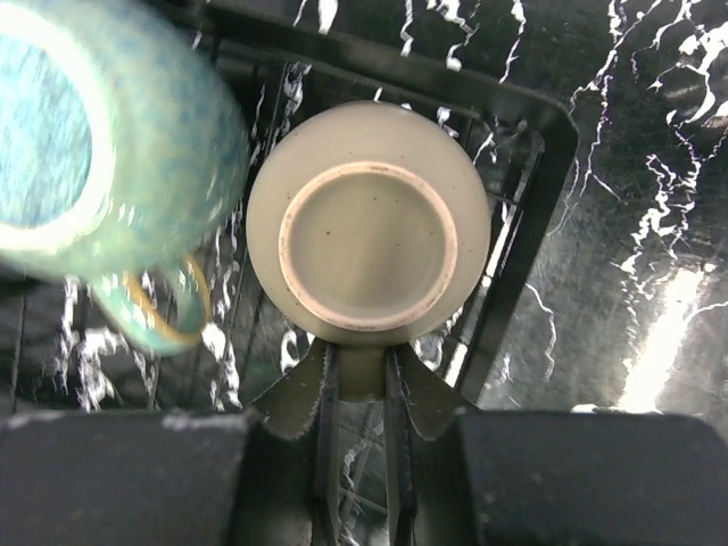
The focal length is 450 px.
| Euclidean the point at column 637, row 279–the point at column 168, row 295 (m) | 0.259 |
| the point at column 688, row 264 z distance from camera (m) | 0.217 |
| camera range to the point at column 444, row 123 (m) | 0.222 |
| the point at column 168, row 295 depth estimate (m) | 0.266 |
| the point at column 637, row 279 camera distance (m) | 0.222 |
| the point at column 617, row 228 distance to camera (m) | 0.219 |
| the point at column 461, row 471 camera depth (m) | 0.036 |
